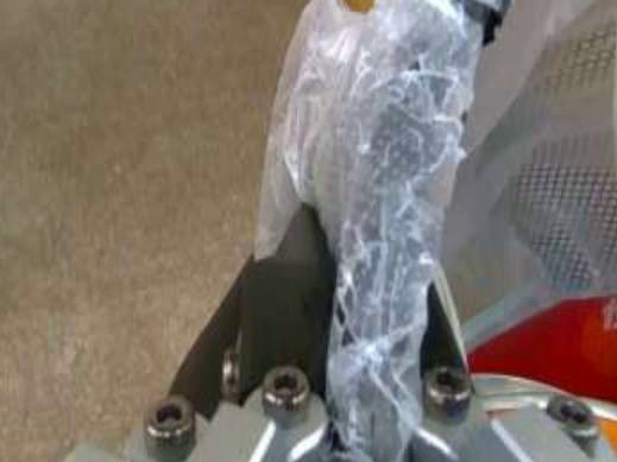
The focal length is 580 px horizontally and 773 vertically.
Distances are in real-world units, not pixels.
| distance from the spot at (214, 239) to the spot at (309, 438) | 48cm |
| more distant: the spot at (35, 333) or the spot at (235, 128) | the spot at (235, 128) |
| the spot at (214, 239) z-depth | 57cm |
| estimated depth of the spot at (309, 438) | 9cm |
| the spot at (407, 228) z distance from camera | 10cm |
| the spot at (235, 128) / the spot at (35, 333) distance | 27cm |
